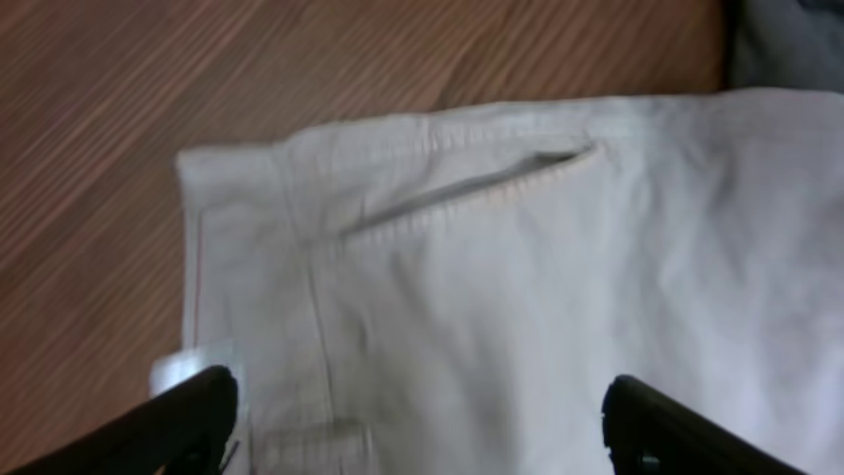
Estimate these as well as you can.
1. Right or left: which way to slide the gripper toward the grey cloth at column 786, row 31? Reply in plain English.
That's right.
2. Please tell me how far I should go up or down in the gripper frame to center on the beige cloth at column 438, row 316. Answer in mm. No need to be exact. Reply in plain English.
It's 53 mm down.
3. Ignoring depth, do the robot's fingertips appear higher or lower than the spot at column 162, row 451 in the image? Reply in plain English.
The robot's fingertips are higher in the image.
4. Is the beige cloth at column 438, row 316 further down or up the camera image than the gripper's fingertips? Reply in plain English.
In the camera image, the beige cloth at column 438, row 316 appears further up.
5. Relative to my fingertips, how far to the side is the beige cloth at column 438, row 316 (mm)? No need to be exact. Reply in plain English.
Close to 8 mm to the right.
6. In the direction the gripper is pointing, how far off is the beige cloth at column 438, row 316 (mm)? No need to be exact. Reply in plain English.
About 100 mm along the axis.
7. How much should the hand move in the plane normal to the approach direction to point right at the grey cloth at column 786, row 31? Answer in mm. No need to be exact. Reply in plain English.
You'd move 219 mm to the right and 72 mm up.
